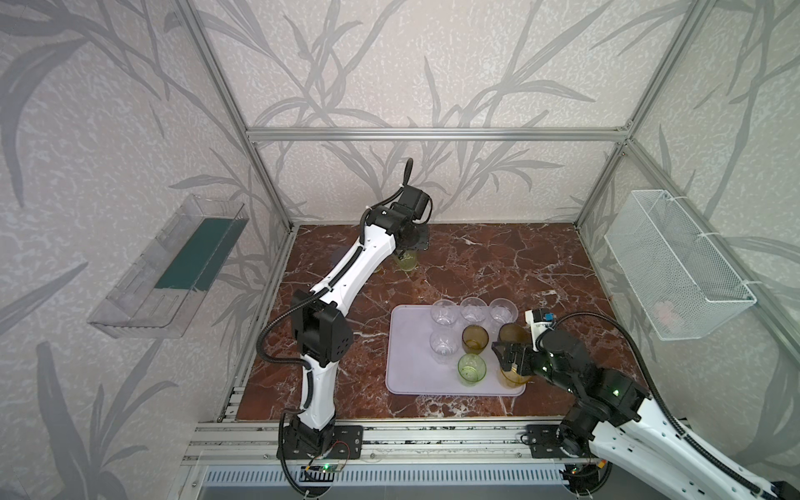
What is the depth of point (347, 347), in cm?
56.7
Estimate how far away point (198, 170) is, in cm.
79.5
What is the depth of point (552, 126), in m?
0.975
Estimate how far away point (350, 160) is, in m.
1.064
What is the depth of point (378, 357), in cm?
89.3
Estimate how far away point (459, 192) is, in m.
1.178
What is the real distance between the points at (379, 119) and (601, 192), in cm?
83.0
